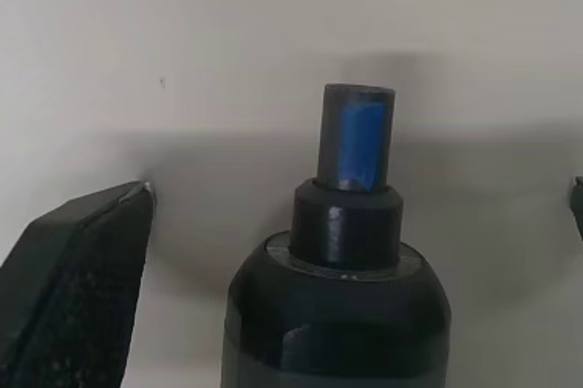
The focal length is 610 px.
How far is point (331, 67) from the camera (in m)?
0.100
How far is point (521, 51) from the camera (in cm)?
10.0
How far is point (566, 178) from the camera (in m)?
0.103
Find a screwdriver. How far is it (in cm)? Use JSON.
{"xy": [339, 343], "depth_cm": 7.9}
